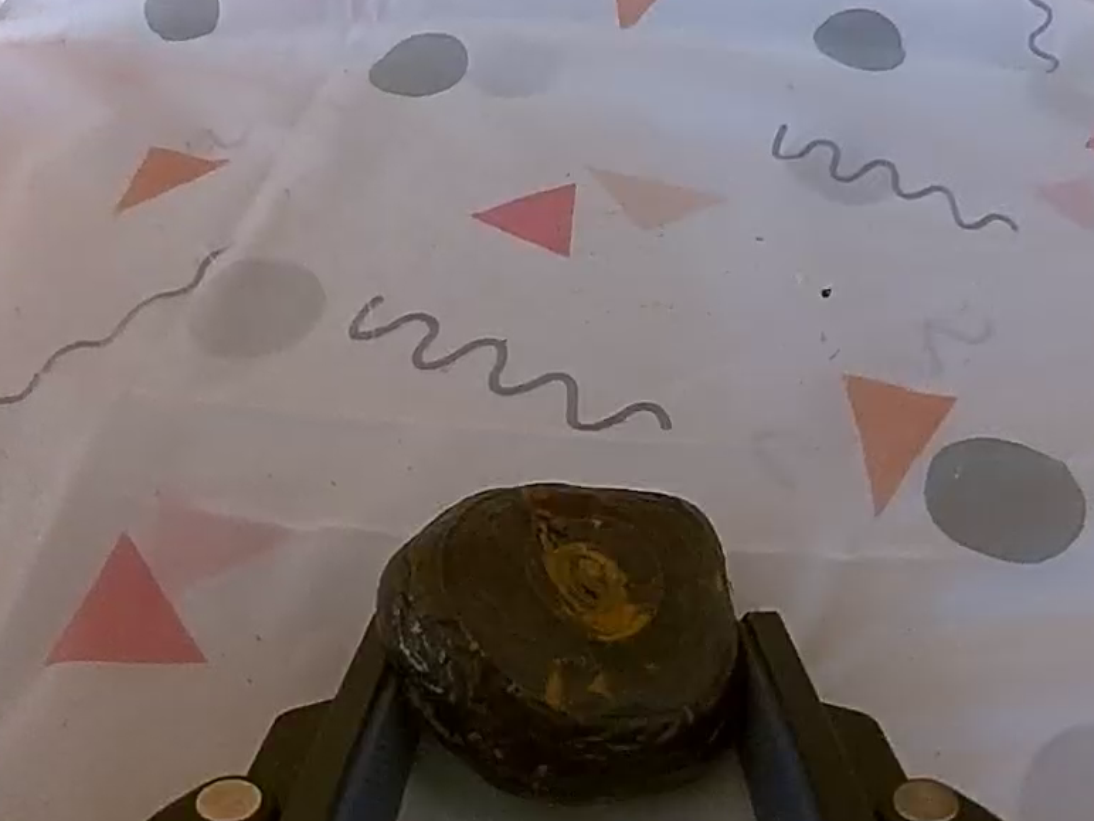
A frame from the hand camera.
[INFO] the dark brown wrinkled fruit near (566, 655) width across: 44 mm
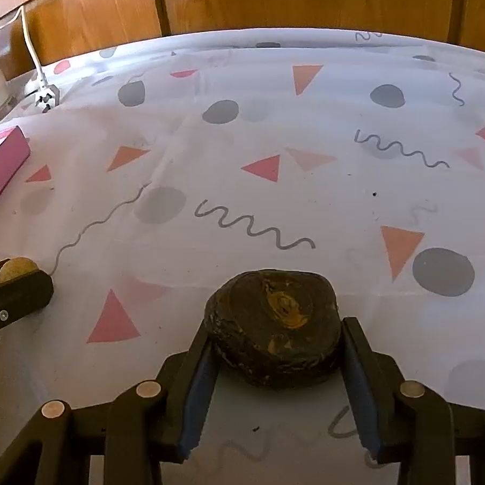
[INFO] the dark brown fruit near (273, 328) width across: 45 mm
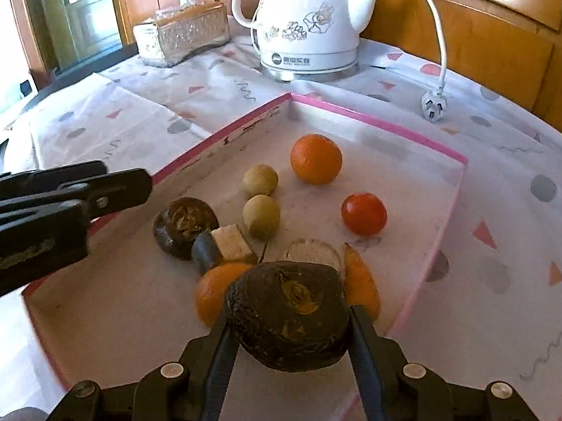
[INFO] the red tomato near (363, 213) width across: 31 mm
